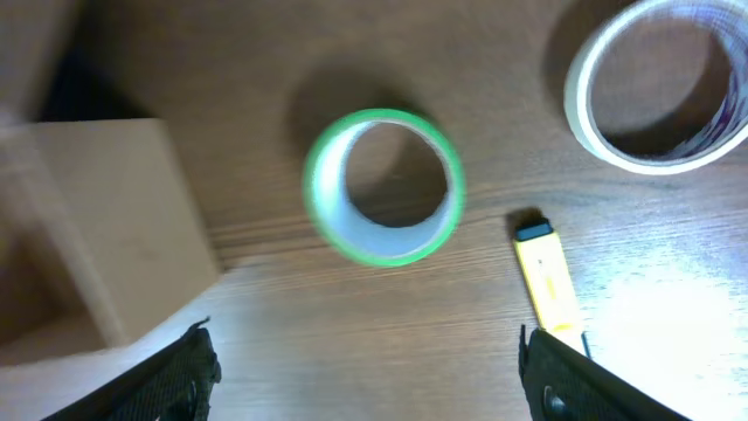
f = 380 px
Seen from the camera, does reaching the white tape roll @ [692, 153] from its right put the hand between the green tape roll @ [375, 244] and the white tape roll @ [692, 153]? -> no
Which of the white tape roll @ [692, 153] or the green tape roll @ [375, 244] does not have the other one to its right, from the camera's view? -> the white tape roll
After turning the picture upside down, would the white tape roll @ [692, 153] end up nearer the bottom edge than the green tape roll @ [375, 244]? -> yes
